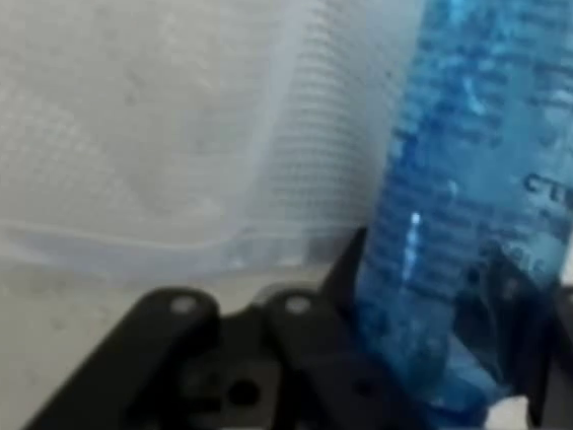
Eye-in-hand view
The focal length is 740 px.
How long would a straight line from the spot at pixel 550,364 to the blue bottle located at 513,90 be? roughly 50 millimeters
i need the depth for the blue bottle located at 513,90 Depth: 115 millimeters.
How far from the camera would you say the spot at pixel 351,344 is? The camera is 110 millimeters from the spot at pixel 351,344.
